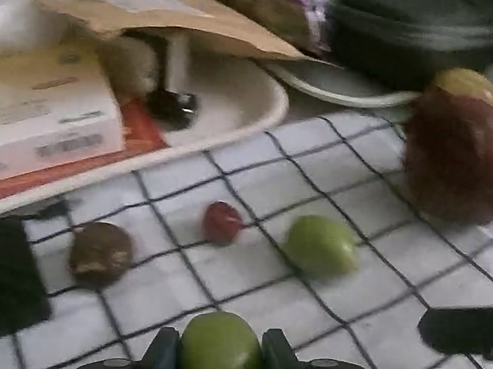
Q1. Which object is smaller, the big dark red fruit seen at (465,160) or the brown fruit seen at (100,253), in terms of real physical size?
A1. the brown fruit

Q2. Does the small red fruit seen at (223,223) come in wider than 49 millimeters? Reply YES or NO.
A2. NO

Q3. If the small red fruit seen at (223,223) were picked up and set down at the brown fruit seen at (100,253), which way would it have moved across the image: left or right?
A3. left

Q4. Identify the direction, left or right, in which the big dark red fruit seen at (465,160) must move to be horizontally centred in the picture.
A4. left

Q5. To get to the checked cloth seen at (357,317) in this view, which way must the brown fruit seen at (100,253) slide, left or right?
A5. right

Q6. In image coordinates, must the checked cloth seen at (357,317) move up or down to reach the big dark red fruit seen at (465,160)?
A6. up

